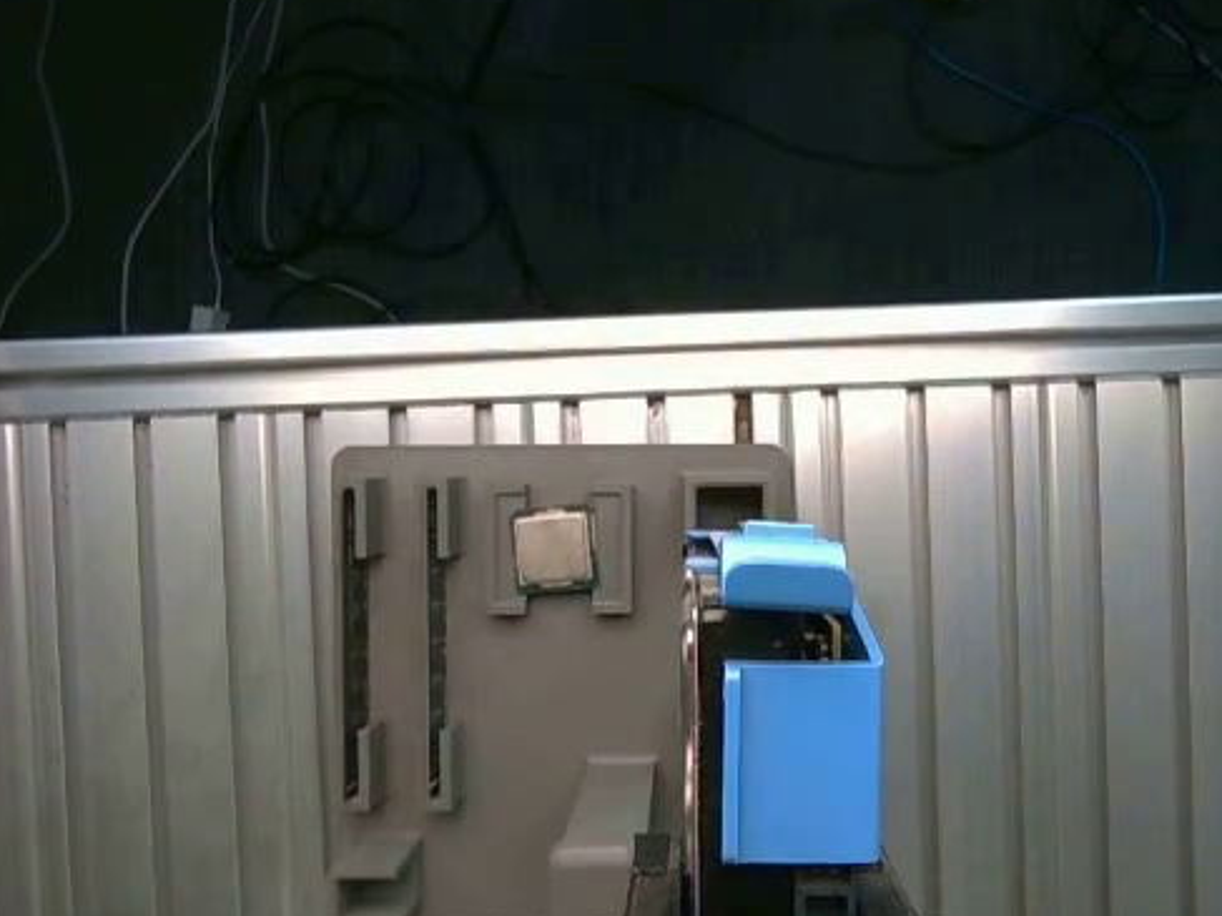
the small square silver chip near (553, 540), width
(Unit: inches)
About 1.4 in
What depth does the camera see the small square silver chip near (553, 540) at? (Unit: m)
About 0.439 m
